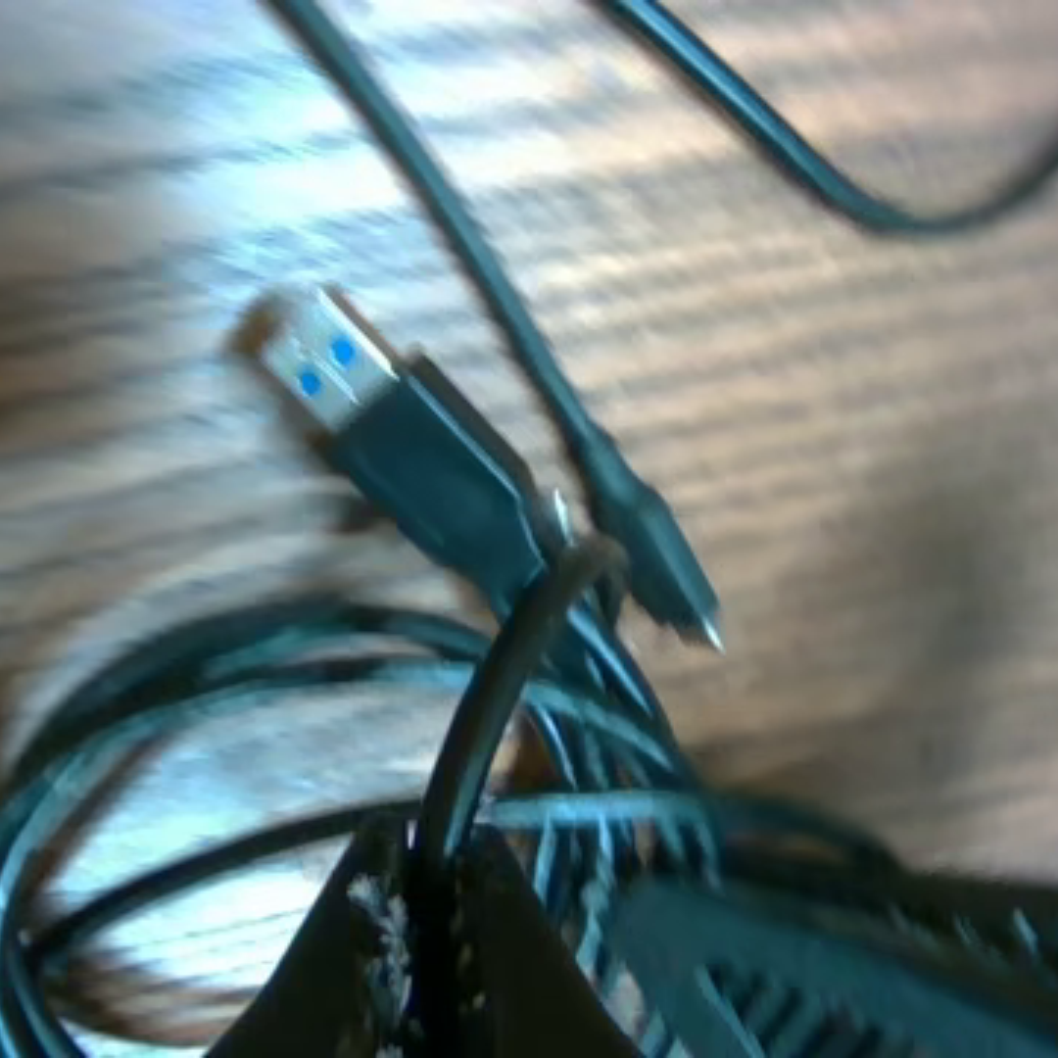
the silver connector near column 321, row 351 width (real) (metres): 0.019
